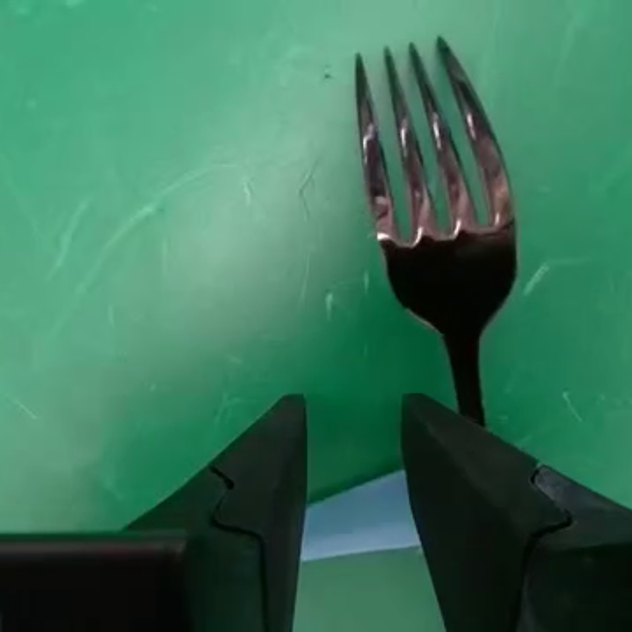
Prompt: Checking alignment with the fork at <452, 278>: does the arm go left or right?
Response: right

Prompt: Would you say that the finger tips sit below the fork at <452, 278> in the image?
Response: yes

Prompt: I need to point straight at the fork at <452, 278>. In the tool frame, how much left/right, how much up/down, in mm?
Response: right by 18 mm; up by 26 mm

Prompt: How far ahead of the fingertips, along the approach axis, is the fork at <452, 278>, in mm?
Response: 7 mm

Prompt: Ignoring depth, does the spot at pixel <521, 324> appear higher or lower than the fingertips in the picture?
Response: higher

